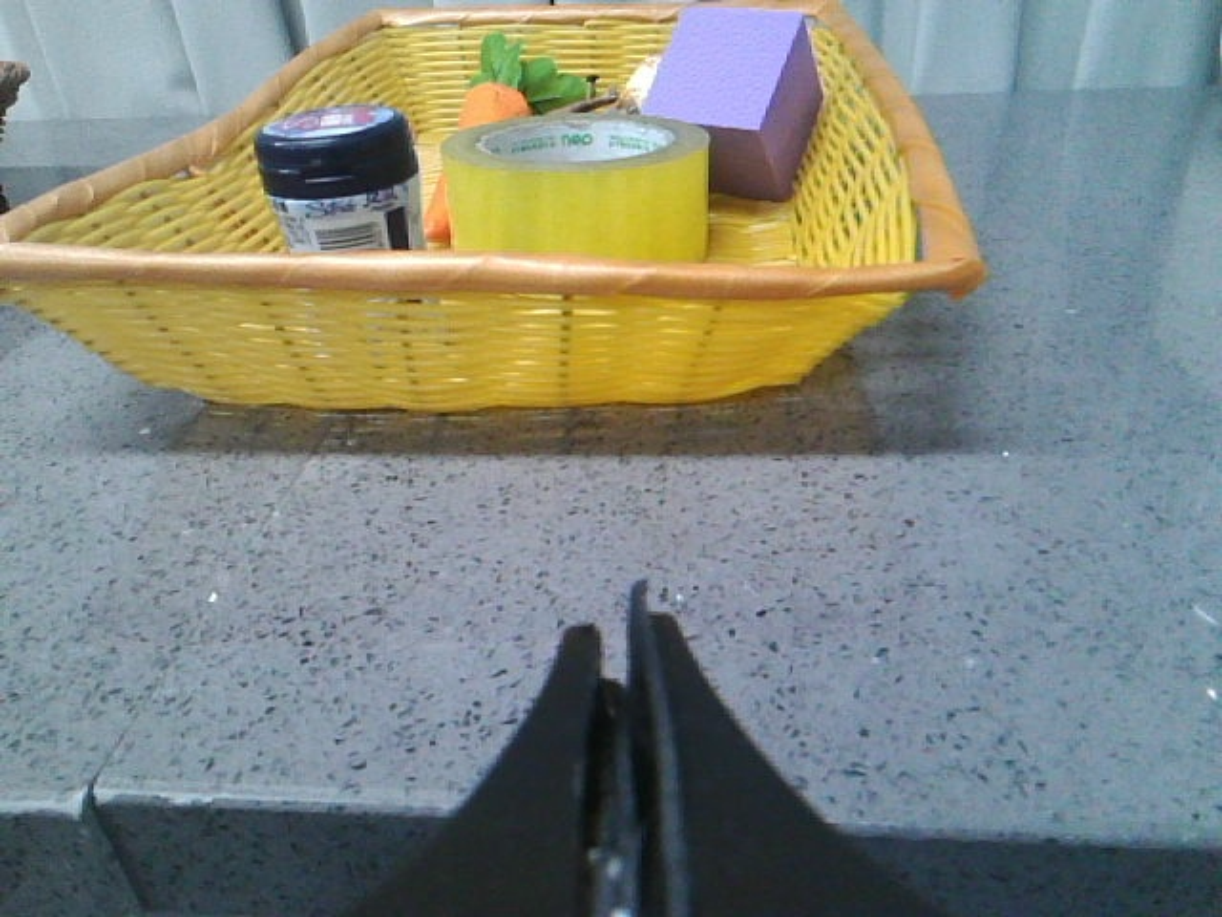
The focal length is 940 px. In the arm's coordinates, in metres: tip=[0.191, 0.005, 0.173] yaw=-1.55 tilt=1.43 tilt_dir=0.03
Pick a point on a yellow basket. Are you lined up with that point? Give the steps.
Yellow basket: pixel (497, 314)
Where the gripper would land if lowered vertically: below the picture
Gap right in the picture ≈ -0.034 m
Gap up in the picture ≈ 0.153 m
Picture right, in the arm's axes = (cos(yaw), sin(yaw)) = (cos(-1.55), sin(-1.55)) = (0.021, -1.000)
Picture up, in the arm's axes = (-sin(yaw), cos(yaw)) = (1.000, 0.021)
Move = gap right × picture right + gap up × picture up = -0.034 × (0.021, -1.000) + 0.153 × (1.000, 0.021) = (0.152, 0.037) m
Goal = tip + move = (0.191, 0.005) + (0.152, 0.037) = (0.343, 0.042) m
Length of the move = √(0.152² + 0.037²) = 0.156 m
Lined up (within 0.02 m)? 0.156 ≥ 0.02, so no
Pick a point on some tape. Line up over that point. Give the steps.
Tape: pixel (573, 188)
Where the gripper would land if lowered vertically: below the picture
Gap right in the picture ≈ -0.016 m
Gap up in the picture ≈ 0.250 m
Picture right, in the arm's axes = (cos(yaw), sin(yaw)) = (cos(-1.55), sin(-1.55)) = (0.021, -1.000)
Picture up, in the arm's axes = (-sin(yaw), cos(yaw)) = (1.000, 0.021)
Move = gap right × picture right + gap up × picture up = -0.016 × (0.021, -1.000) + 0.250 × (1.000, 0.021) = (0.250, 0.021) m
Goal = tip + move = (0.191, 0.005) + (0.250, 0.021) = (0.441, 0.026) m
Length of the move = √(0.250² + 0.021²) = 0.251 m
Already lined up (within 0.02 m)? 0.251 ≥ 0.02, so no
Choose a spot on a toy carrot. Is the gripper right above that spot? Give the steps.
Toy carrot: pixel (501, 96)
Where the gripper would land if lowered vertically: below the picture
Gap right in the picture ≈ -0.060 m
Gap up in the picture ≈ 0.435 m
Picture right, in the arm's axes = (cos(yaw), sin(yaw)) = (cos(-1.55), sin(-1.55)) = (0.021, -1.000)
Picture up, in the arm's axes = (-sin(yaw), cos(yaw)) = (1.000, 0.021)
Move = gap right × picture right + gap up × picture up = -0.060 × (0.021, -1.000) + 0.435 × (1.000, 0.021) = (0.434, 0.069) m
Goal = tip + move = (0.191, 0.005) + (0.434, 0.069) = (0.625, 0.074) m
Length of the move = √(0.434² + 0.069²) = 0.439 m
Lined up (within 0.02 m)? 0.439 ≥ 0.02, so no
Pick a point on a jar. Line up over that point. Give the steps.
Jar: pixel (340, 180)
Where the gripper would land if lowered vertically: below the picture
Gap right in the picture ≈ -0.082 m
Gap up in the picture ≈ 0.196 m
Picture right, in the arm's axes = (cos(yaw), sin(yaw)) = (cos(-1.55), sin(-1.55)) = (0.021, -1.000)
Picture up, in the arm's axes = (-sin(yaw), cos(yaw)) = (1.000, 0.021)
Move = gap right × picture right + gap up × picture up = -0.082 × (0.021, -1.000) + 0.196 × (1.000, 0.021) = (0.194, 0.086) m
Goal = tip + move = (0.191, 0.005) + (0.194, 0.086) = (0.385, 0.091) m
Length of the move = √(0.194² + 0.086²) = 0.212 m
Already lined up (within 0.02 m)? 0.212 ≥ 0.02, so no
